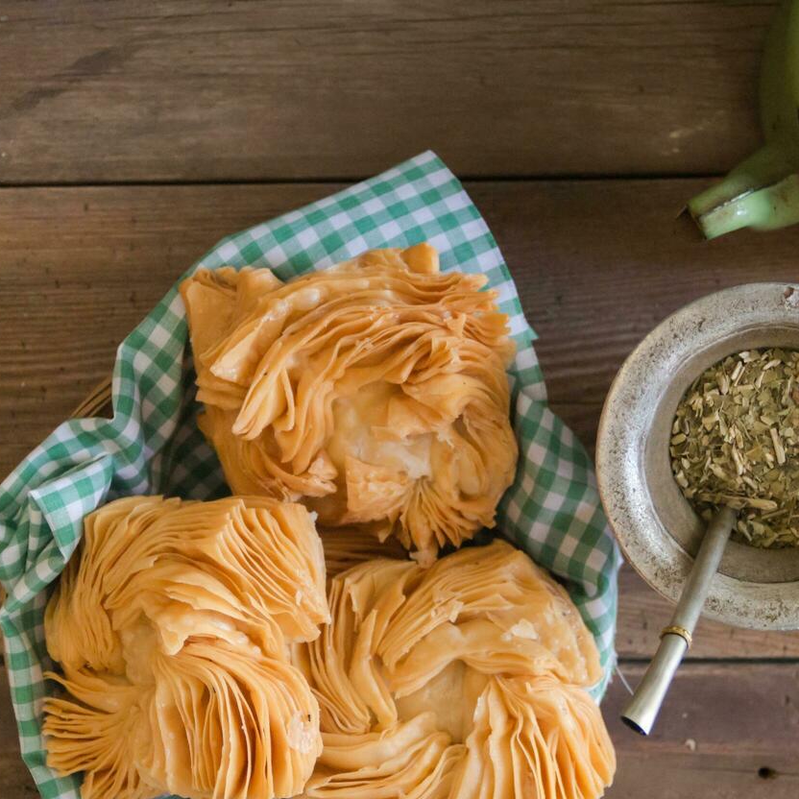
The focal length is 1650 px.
Say how far pixel <406, 360> is from the kettle spout located at <758, 198>. Answer in a sentence. -> Measured in 3D, the distance from pixel <406, 360> to the kettle spout located at <758, 198> is 0.114 m.
Please give distance of the golden fried pastry located at <359, 391> from the metal bombilla straw located at <680, 625>. Answer in a sentence. -> The distance from the golden fried pastry located at <359, 391> to the metal bombilla straw located at <680, 625> is 0.104 m.
What is the depth value of the metal bombilla straw located at <680, 625>? Answer in a sentence. -> Looking through the camera, the metal bombilla straw located at <680, 625> is about 0.418 m away.
Can you tell if pixel <398, 23> is closer to the camera than the golden fried pastry located at <359, 391>? -> No
What's the distance from my viewpoint to the kettle spout located at <758, 198>? Answer in a sentence. -> The kettle spout located at <758, 198> is at a depth of 0.464 m.
